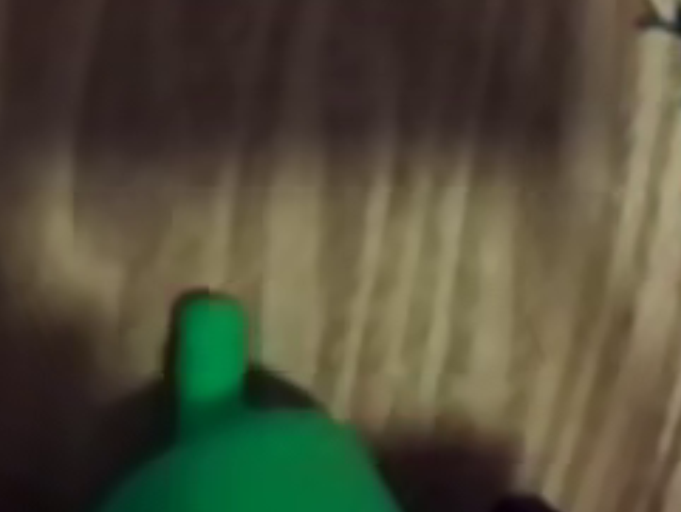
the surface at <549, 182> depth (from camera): 15 cm
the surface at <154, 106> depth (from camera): 14 cm
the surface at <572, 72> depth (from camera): 15 cm
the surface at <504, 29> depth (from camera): 14 cm
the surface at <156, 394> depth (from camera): 14 cm
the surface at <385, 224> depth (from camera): 14 cm
